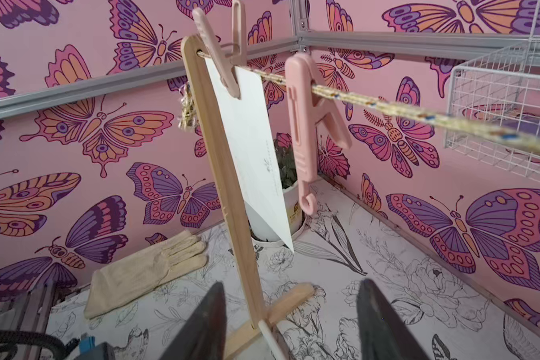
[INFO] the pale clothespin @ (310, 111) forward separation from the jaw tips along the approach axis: 5.5 cm.
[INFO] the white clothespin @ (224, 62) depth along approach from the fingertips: 12.1 cm.
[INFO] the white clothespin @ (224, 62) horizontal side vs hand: Left.
